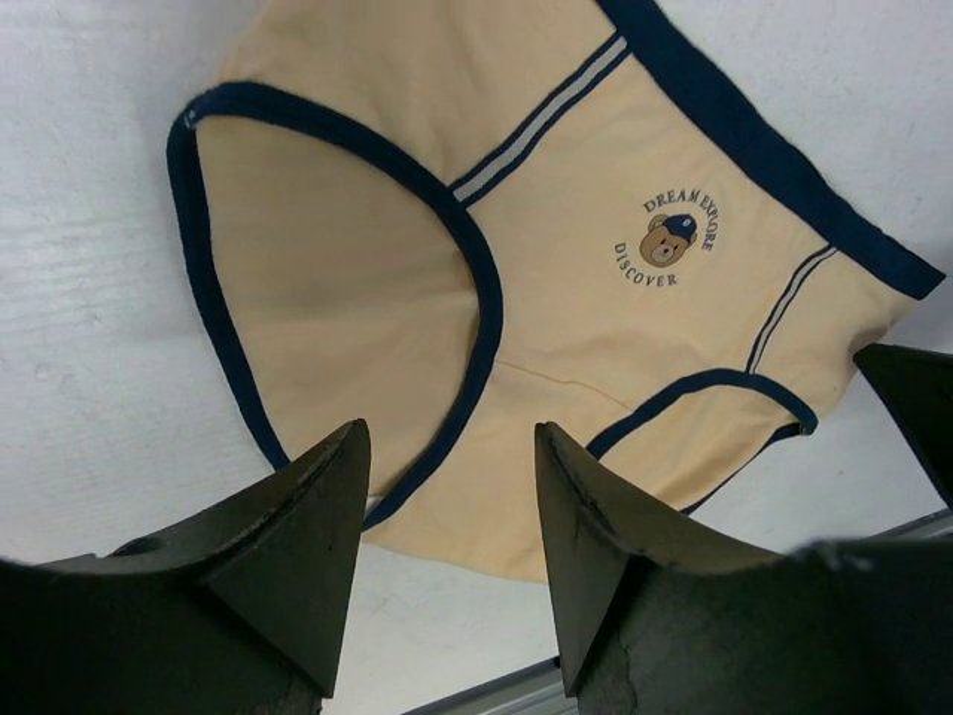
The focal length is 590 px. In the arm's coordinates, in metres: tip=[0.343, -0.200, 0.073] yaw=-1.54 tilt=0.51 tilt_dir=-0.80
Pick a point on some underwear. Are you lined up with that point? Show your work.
Underwear: pixel (474, 222)
Spot straight below the gripper: (394, 331)
Offset right in the image ~ 0.028 m
Offset up in the image ~ 0.034 m
Image right, in the arm's axes = (cos(yaw), sin(yaw)) = (cos(-1.54), sin(-1.54)) = (0.031, -1.000)
Image up, in the arm's axes = (-sin(yaw), cos(yaw)) = (1.000, 0.031)
Move = offset right * image right + offset up * image up = 0.028 * (0.031, -1.000) + 0.034 * (1.000, 0.031) = (0.035, -0.027) m
New position = tip + move = (0.343, -0.200) + (0.035, -0.027) = (0.378, -0.227) m
Length of the move = sqrt(0.035**2 + (-0.027)**2) = 0.044 m
Lined up (within 0.02 m)? 0.044 >= 0.02, so no
